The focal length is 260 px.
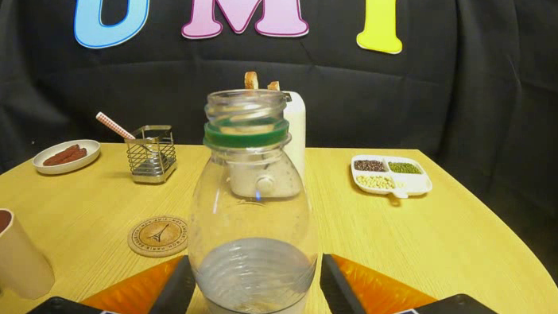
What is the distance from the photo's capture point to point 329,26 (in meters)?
0.64

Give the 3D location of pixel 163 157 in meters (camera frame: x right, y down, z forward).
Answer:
(-0.223, 0.000, 0.470)

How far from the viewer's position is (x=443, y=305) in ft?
0.23

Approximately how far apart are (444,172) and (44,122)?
1.36m

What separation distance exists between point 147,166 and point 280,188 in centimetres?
42.7

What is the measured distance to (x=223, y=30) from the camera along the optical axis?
2.041 ft

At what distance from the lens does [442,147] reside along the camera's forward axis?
836mm

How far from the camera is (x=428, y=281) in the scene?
238 mm

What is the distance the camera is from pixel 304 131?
15.24 inches

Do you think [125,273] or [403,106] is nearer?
[125,273]

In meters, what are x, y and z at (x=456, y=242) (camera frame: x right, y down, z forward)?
(0.263, 0.143, 0.297)

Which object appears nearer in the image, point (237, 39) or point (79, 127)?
point (237, 39)

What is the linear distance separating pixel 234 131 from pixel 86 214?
40.0 cm

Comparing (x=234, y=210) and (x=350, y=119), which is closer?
(x=234, y=210)

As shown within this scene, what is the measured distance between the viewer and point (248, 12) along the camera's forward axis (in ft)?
1.99

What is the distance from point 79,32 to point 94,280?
0.87 meters

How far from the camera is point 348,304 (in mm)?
95
